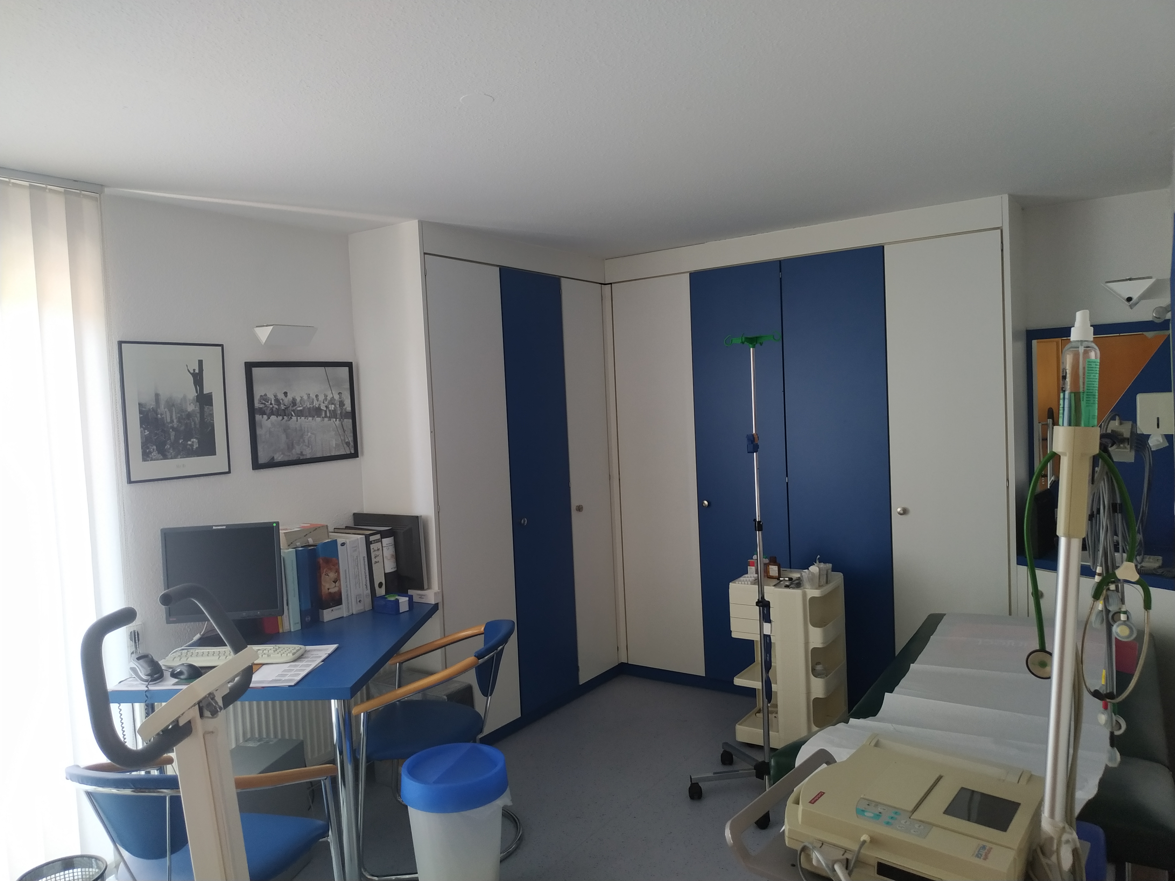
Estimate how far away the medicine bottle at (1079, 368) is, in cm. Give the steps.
Opposite edges: (1082, 310), (1077, 427)
Physical size ≈ 18.0 cm
Apparent size = sqrt((1082 - 1077)^2 + (427 - 310)^2) = 117 px
Focal length ≈ 810 px
Depth = focal length * physical size / apparent size = 810 * 18.0 / 117 = 124.6 cm
